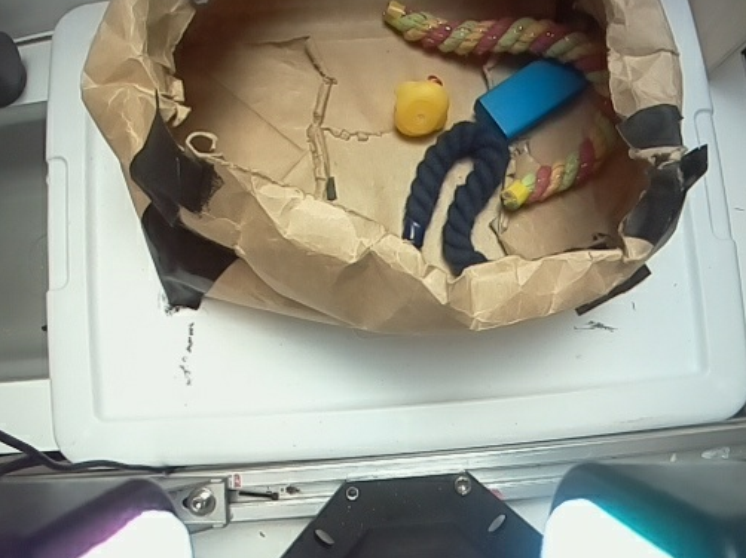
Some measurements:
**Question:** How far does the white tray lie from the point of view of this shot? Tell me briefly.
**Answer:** About 274 millimetres.

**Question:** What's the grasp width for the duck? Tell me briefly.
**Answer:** Maybe 31 millimetres.

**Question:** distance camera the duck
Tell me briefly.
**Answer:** Roughly 271 millimetres from the viewpoint.

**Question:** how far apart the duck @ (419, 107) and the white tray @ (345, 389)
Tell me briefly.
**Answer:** ~163 millimetres

